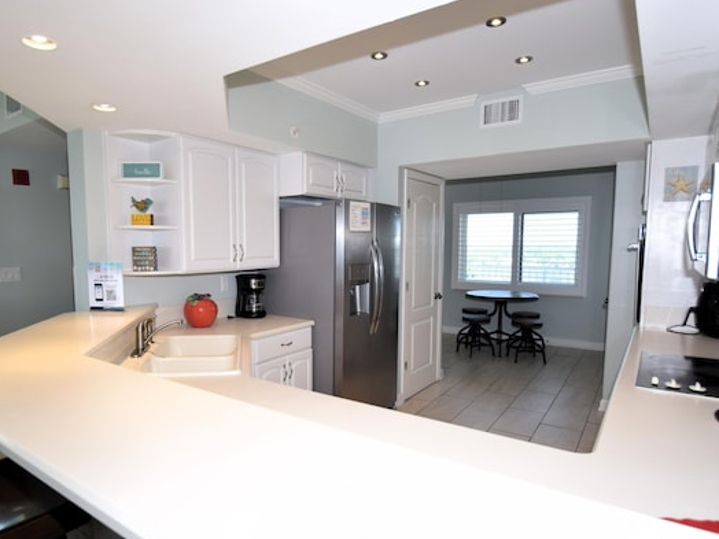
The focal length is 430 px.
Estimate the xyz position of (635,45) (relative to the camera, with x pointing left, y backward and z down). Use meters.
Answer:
(-1.52, -2.46, -1.24)

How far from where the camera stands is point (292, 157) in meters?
3.20

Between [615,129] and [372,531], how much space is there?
3035mm

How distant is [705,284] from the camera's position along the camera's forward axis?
2664 millimetres

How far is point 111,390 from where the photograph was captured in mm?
1222

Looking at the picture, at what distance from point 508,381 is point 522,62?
10.4 feet

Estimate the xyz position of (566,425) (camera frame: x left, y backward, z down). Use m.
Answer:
(-1.65, -3.59, 1.26)

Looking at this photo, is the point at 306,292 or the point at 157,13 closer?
the point at 157,13

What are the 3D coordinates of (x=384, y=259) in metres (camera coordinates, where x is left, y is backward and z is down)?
(-0.20, -3.47, -0.08)

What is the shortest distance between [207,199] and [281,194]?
2.18 ft

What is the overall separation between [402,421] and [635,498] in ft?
2.00

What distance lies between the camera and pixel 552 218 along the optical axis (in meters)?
6.22

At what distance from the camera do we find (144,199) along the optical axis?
2.69 m

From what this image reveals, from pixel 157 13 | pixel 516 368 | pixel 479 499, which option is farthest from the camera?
pixel 516 368

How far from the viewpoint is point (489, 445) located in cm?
124

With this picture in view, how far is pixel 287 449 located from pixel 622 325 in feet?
11.7

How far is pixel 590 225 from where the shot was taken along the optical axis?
598cm

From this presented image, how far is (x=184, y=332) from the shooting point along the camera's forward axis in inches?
109

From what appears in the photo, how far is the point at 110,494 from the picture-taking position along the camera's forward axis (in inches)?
29.2

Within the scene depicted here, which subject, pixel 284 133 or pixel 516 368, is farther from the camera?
pixel 516 368

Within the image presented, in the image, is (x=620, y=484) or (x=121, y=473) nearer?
(x=121, y=473)

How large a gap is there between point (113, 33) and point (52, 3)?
20 cm

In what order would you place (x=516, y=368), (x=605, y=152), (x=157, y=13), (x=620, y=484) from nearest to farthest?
1. (x=620, y=484)
2. (x=157, y=13)
3. (x=605, y=152)
4. (x=516, y=368)
